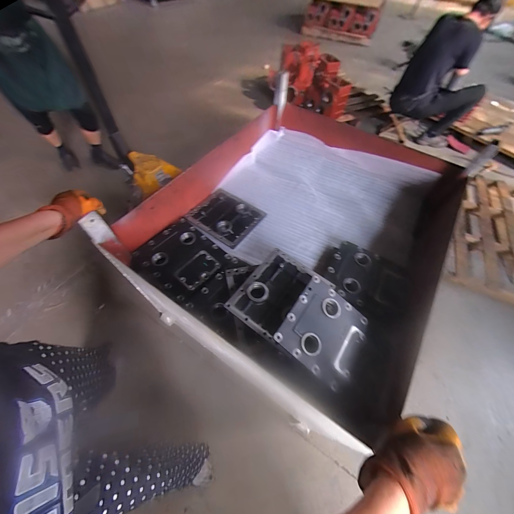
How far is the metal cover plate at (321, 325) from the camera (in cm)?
60.1
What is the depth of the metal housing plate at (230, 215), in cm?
91.1
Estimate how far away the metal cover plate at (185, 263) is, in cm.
75.5
